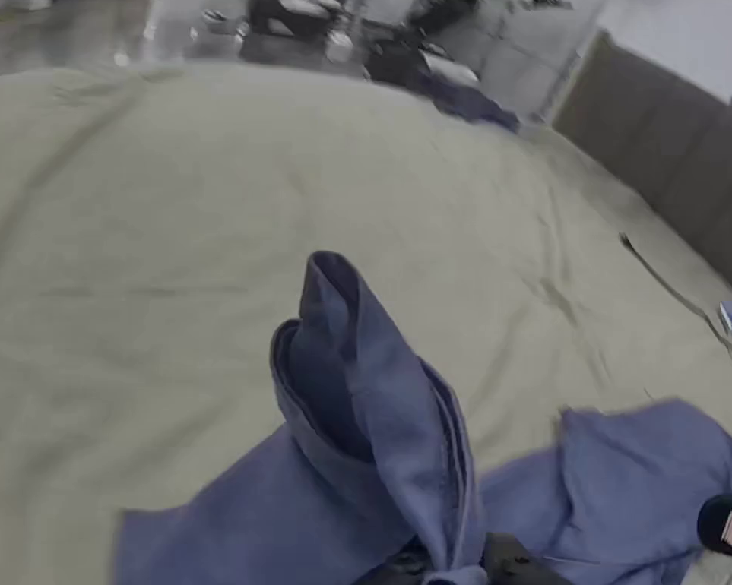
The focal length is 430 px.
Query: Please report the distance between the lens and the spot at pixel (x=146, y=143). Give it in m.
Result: Measured from the camera, the spot at pixel (x=146, y=143) is 0.502 metres away.
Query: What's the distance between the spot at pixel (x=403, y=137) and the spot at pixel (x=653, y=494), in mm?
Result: The segment joining the spot at pixel (x=403, y=137) and the spot at pixel (x=653, y=494) has a length of 660 millimetres.
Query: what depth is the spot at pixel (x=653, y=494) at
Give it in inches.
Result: The spot at pixel (x=653, y=494) has a depth from the camera of 9.6 inches.
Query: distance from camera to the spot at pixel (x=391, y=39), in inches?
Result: The distance between the lens and the spot at pixel (x=391, y=39) is 96.0 inches.
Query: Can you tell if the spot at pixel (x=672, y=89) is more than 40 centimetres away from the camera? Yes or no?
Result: yes
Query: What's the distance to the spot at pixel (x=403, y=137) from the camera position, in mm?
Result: Measured from the camera, the spot at pixel (x=403, y=137) is 730 millimetres away.
